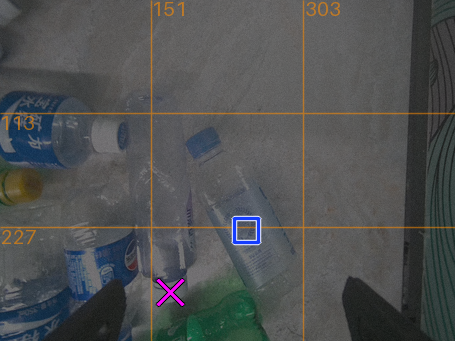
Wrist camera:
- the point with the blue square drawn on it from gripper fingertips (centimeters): 11
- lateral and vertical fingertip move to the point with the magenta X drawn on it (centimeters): 6 to the left; 11 down
